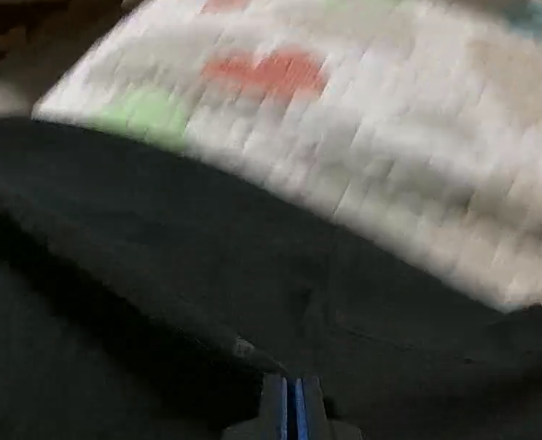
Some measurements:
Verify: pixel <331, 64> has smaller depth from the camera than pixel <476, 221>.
no
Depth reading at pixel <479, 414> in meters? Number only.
0.144
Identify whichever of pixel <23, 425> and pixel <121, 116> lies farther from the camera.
pixel <121, 116>
